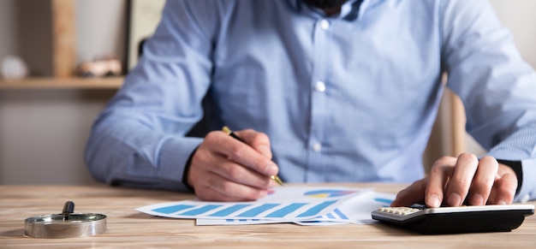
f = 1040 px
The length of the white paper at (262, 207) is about twenty-nine centimetres.
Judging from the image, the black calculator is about seventeen centimetres long.
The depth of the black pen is one hundred forty-three centimetres.
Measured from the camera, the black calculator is one hundred eleven centimetres away.
